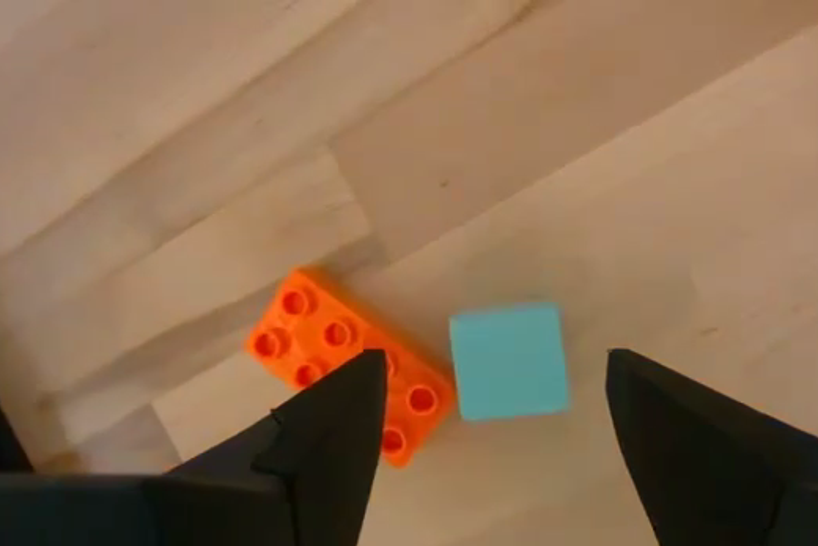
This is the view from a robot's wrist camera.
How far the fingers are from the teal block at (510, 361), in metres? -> 0.034 m
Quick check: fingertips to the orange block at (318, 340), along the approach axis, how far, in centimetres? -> 4.6 cm
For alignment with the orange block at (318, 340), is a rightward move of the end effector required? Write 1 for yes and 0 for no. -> 0
